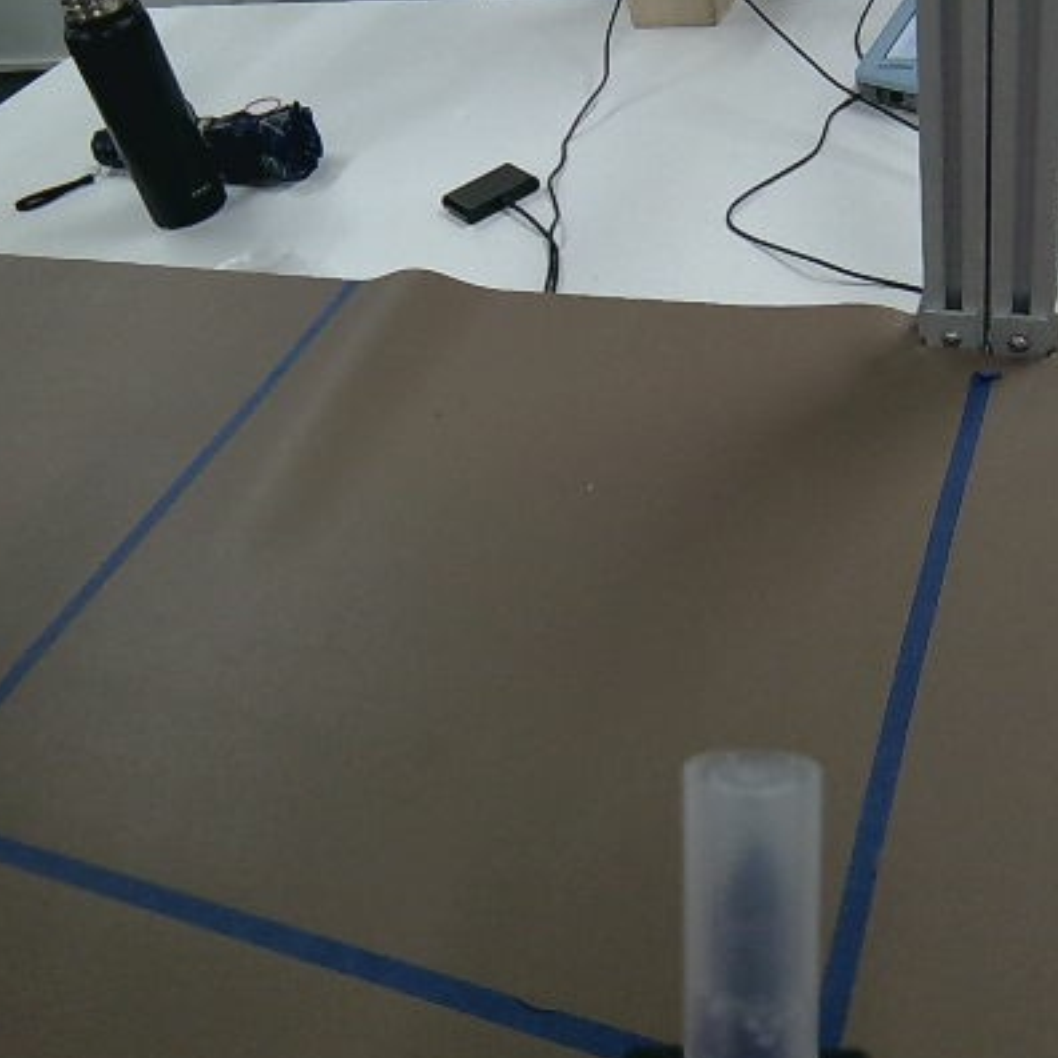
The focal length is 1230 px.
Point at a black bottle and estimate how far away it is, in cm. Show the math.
Location: (110, 30)
Edges: (99, 108), (171, 72)
Size in the image = sqrt((171 - 99)**2 + (108 - 72)**2) = 80 px
Real size ~ 6.7 cm
Distance = focal length * real size / size in the image = 1230 * 6.7 / 80 = 103.0 cm
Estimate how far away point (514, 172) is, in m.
1.086
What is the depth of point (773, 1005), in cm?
22.1
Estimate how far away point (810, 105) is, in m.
1.093
